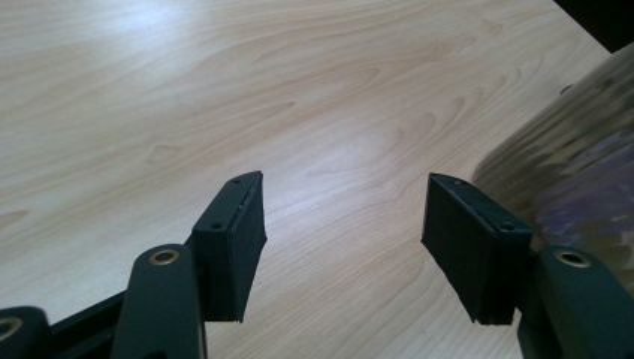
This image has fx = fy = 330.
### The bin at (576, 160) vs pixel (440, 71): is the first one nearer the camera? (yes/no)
Yes

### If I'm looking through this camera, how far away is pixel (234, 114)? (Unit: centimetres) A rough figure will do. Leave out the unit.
23

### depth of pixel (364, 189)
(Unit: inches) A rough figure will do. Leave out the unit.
9

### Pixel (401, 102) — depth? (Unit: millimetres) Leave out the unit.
290

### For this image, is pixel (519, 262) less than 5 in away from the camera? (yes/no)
Yes

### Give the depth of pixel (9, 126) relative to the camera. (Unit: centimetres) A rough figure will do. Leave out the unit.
19

